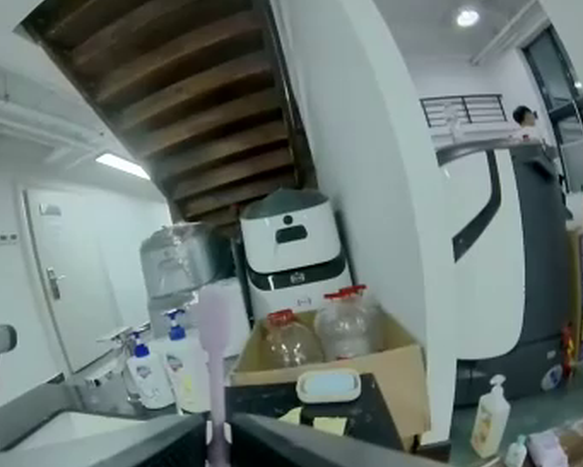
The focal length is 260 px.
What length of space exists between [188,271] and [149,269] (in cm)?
27.9

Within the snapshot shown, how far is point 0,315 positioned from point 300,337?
2.38 meters

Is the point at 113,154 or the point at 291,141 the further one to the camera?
the point at 113,154

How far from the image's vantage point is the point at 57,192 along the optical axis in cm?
214.9

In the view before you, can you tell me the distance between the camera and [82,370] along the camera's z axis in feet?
5.98

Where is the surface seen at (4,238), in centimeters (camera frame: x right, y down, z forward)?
(-246.8, -9.4, 140.3)

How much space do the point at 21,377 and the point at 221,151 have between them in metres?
2.62

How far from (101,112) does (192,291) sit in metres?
1.43

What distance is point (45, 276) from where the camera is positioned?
1744mm

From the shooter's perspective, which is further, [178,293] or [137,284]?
[137,284]

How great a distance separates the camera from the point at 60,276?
6.335 ft

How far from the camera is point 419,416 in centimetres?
60.5

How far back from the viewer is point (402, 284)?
2.688 feet

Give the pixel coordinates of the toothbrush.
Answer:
(217, 431)

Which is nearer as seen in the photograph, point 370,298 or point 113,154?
point 370,298

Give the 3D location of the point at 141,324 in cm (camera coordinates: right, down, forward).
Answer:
(-208.2, 124.0, 303.0)

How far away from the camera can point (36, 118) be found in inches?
56.17

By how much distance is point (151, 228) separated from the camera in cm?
395.5
